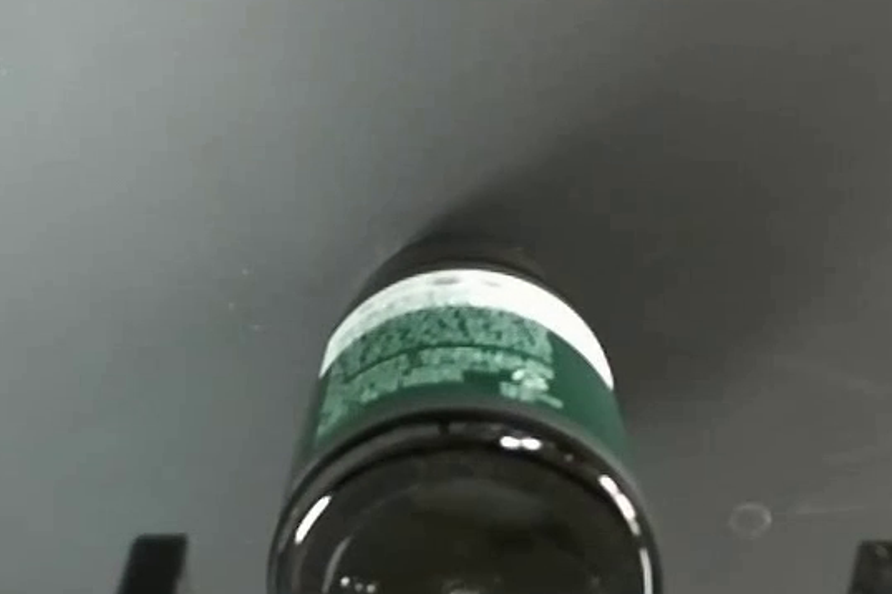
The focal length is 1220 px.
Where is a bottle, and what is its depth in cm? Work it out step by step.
Pixel: (465, 561)
Edges: (299, 449), (654, 545)
Span in the image = sqrt((654 - 299)^2 + (545 - 449)^2) = 368 px
Actual span ≈ 5.7 cm
Distance from the camera = focal length * actual span / span in the image = 1220 * 5.7 / 368 = 18.9 cm
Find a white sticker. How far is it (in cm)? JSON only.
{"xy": [450, 287], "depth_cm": 22.9}
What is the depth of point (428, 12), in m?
0.27
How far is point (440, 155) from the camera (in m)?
0.28
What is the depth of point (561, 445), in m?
0.18
